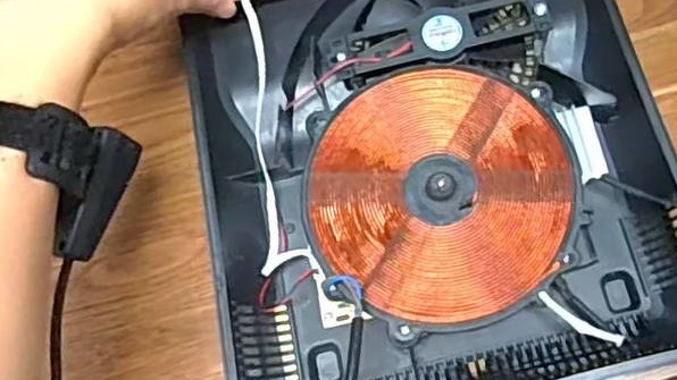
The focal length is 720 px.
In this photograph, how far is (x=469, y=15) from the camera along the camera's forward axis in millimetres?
450

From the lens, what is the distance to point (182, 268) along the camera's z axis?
1.589 ft

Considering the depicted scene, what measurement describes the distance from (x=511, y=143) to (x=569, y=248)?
0.070 meters

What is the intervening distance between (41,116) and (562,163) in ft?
0.880

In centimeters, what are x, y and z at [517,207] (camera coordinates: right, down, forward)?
(10.3, 1.0, 40.4)

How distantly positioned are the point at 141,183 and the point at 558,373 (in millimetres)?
297

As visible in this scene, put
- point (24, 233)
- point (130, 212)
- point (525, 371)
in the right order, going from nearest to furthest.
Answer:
point (24, 233)
point (525, 371)
point (130, 212)

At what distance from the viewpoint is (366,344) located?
425mm

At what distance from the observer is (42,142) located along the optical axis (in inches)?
12.97

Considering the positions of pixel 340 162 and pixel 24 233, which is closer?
pixel 24 233

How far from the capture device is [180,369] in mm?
463

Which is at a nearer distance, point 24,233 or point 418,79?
point 24,233

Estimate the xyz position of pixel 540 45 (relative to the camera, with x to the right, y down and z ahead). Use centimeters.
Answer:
(13.3, -9.5, 45.7)

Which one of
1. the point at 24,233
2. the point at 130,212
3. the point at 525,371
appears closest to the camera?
the point at 24,233

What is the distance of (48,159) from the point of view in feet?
1.091

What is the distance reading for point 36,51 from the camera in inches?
13.66

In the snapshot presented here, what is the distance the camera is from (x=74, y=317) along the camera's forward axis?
1.582ft

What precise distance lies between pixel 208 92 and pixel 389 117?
124mm

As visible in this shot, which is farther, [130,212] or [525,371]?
[130,212]

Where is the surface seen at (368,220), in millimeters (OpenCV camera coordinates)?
(19, 17, 415)

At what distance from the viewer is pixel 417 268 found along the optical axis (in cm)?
40.4

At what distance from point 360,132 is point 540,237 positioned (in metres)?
0.122

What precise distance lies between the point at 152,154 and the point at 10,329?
21.3cm
